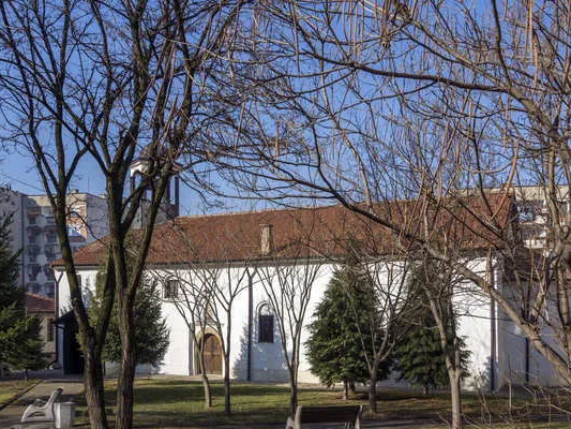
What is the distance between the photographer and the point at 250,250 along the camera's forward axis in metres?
21.8

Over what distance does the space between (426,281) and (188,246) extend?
17.5 metres

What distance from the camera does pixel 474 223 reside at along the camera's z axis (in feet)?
20.5

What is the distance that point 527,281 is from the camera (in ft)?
13.6

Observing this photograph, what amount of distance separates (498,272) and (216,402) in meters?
20.9

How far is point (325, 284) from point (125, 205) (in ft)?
70.2

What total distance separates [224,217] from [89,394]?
18025 mm

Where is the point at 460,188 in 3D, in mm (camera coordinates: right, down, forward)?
(1088, -164, 4562)

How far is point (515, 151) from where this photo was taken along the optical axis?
3.14 m

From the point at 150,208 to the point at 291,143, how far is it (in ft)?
22.8

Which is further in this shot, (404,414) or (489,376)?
(489,376)

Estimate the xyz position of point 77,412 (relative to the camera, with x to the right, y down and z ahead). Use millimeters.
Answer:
(-6209, 5905, 21788)

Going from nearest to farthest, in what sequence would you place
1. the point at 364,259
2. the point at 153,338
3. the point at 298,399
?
the point at 364,259, the point at 298,399, the point at 153,338

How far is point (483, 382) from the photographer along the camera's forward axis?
2794cm

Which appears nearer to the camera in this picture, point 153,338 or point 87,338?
point 87,338

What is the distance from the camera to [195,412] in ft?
71.9

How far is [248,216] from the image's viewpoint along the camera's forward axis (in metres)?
23.6

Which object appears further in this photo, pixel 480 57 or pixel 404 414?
pixel 404 414

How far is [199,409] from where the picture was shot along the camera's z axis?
74.6ft

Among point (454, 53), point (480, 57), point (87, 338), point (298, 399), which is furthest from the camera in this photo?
point (298, 399)

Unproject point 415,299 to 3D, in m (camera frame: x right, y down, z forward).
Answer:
(1.95, 1.28, 10.98)

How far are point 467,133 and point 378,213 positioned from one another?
133 cm

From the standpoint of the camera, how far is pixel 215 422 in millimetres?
19925
